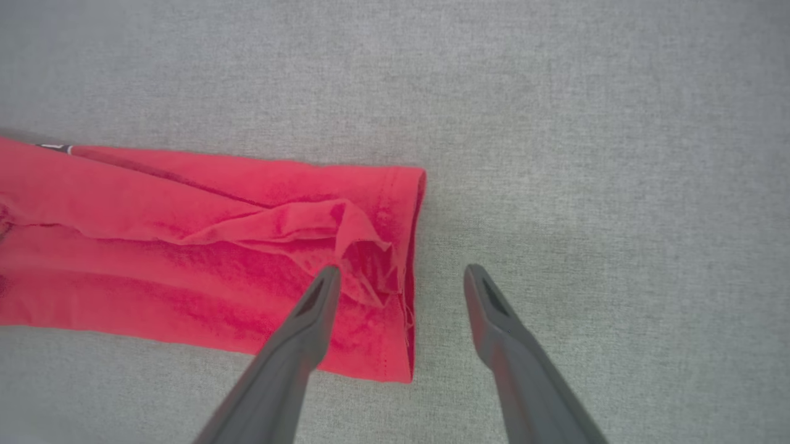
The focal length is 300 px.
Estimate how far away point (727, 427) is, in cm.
14.0
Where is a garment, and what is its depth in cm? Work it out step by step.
Position in the image: (154, 246)
Edge pixels: (200, 345), (214, 155)
Apparent size = √((214 - 200)² + (345 - 155)²) = 191 px
True size ≈ 11.0 cm
Distance = focal length × true size / apparent size = 300 × 11.0 / 191 = 17.3 cm
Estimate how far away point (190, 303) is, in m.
0.170
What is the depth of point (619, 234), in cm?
15.4
